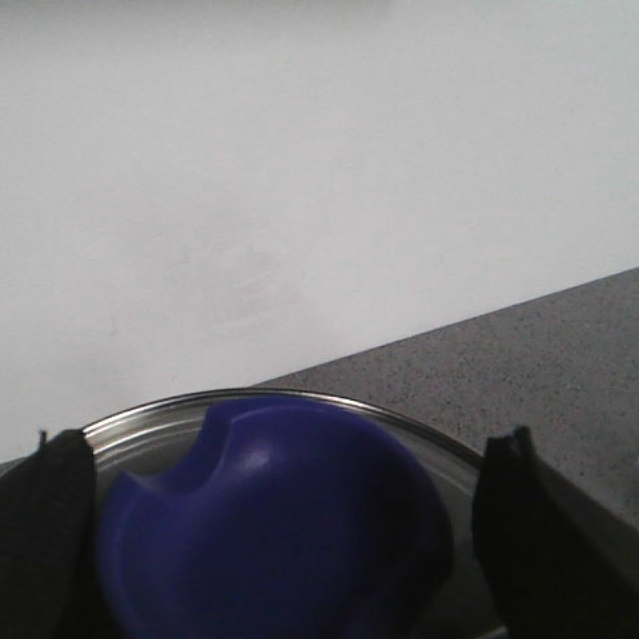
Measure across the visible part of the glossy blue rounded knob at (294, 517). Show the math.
Actual span ≈ 6.1 cm
Endpoints: (101, 517), (446, 517)
Span in pixels = 446 - 101 = 345 px
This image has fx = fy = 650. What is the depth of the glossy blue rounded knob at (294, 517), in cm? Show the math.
Depth = focal length * actual span / span in pixels = 650 * 6.1 / 345 = 11.5 cm
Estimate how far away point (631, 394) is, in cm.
45.5
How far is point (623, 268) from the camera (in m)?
0.593
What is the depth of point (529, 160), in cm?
47.8
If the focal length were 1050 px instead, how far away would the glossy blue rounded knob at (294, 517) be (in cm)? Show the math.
Depth = focal length * actual span / span in pixels = 1050 * 6.1 / 345 = 18.6 cm
